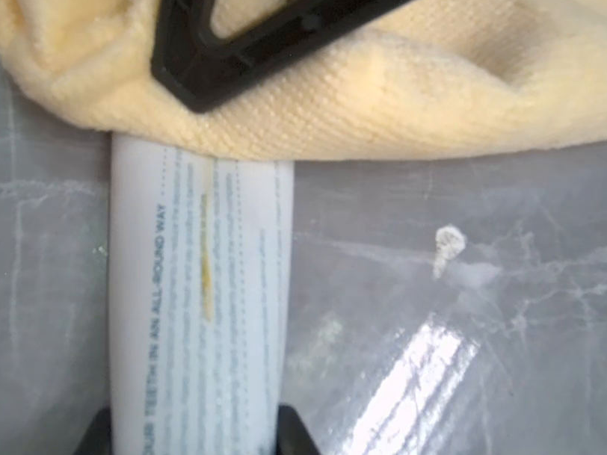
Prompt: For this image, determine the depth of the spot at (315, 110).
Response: approx. 10.0 cm

